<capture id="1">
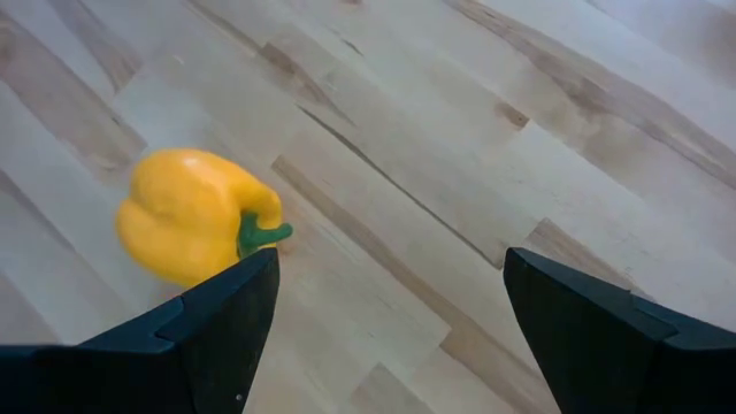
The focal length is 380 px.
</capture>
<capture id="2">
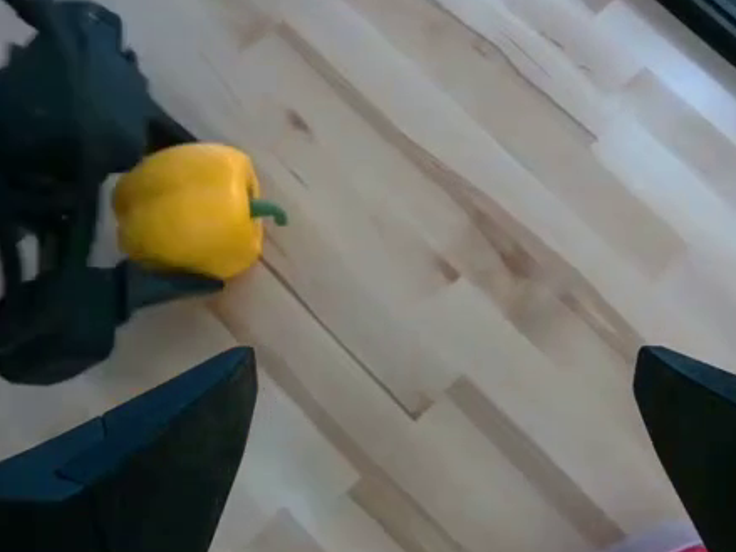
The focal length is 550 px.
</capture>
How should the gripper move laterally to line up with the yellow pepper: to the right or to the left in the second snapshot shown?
left
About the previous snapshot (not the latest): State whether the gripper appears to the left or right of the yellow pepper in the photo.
right
